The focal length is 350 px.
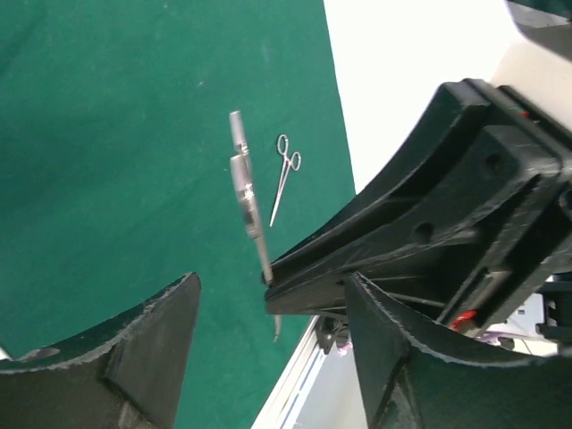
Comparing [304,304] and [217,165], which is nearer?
[304,304]

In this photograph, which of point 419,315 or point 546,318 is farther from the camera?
point 546,318

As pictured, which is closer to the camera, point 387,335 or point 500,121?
point 387,335

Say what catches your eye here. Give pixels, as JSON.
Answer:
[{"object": "scissors", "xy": [246, 192]}]

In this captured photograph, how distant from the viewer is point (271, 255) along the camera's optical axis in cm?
45.2

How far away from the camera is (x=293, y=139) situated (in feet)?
1.642

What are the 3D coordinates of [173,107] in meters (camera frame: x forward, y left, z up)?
(0.307, 0.104, 0.097)

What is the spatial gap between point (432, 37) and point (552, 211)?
0.648m

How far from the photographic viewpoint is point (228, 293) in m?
0.376

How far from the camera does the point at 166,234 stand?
301 millimetres

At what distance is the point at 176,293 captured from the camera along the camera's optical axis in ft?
0.384

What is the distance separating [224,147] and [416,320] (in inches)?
12.32

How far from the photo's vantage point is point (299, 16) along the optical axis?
512 millimetres

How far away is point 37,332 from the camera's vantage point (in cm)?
21.4

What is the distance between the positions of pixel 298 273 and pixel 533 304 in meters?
0.386

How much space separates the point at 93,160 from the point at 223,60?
18.8cm

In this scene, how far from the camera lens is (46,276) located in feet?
0.714

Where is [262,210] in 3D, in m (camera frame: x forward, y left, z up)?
(0.434, 0.037, 0.009)
